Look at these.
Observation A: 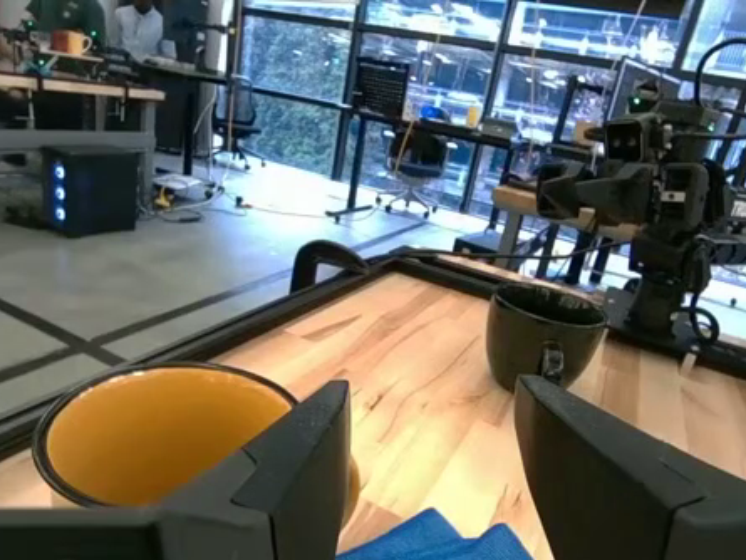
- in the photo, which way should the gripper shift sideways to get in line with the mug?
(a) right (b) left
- a
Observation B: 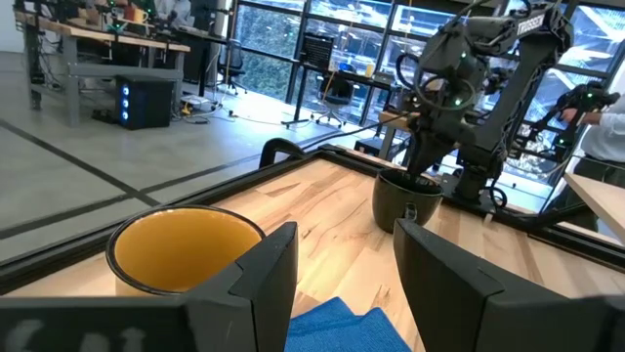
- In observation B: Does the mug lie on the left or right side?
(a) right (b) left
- b
